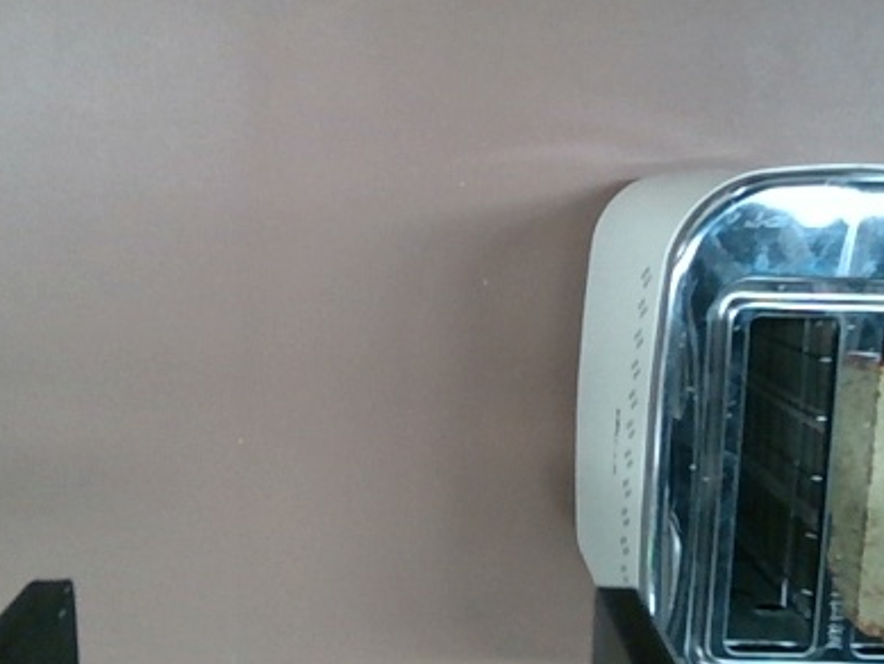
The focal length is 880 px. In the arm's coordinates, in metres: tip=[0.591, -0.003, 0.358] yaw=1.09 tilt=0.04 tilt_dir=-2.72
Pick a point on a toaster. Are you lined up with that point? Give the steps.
Toaster: pixel (737, 287)
Spot straight below the gripper: (395, 329)
Error right in the image ≈ 0.135 m
Error up in the image ≈ 0.041 m
Image right, in the arm's axes = (cos(yaw), sin(yaw)) = (cos(1.09), sin(1.09)) = (0.462, 0.887)
Image up, in the arm's axes = (-sin(yaw), cos(yaw)) = (-0.887, 0.462)
Move = error right × image right + error up × image up = 0.135 × (0.462, 0.887) + 0.041 × (-0.887, 0.462) = (0.026, 0.139) m
Target = tip + move = (0.591, -0.003) + (0.026, 0.139) = (0.617, 0.136) m
Length of the move = √(0.026² + 0.139²) = 0.141 m
Lined up (within 0.02 m)? 0.141 ≥ 0.02, so no
